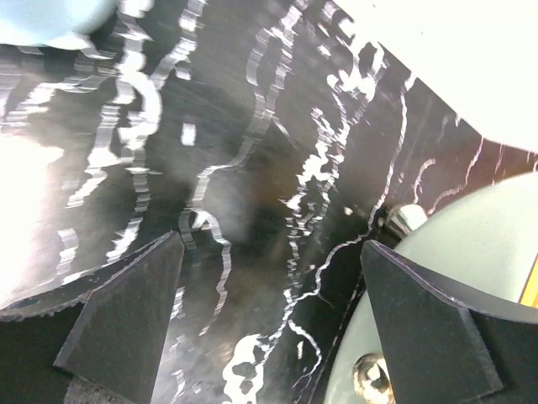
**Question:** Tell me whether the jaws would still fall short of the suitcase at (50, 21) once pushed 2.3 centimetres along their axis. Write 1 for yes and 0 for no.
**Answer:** 1

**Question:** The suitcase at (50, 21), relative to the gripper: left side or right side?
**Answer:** left

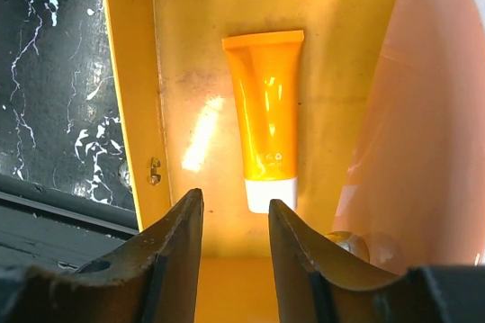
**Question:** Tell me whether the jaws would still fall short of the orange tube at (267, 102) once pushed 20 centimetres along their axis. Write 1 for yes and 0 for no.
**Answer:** 0

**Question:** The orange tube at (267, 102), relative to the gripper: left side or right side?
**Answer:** right

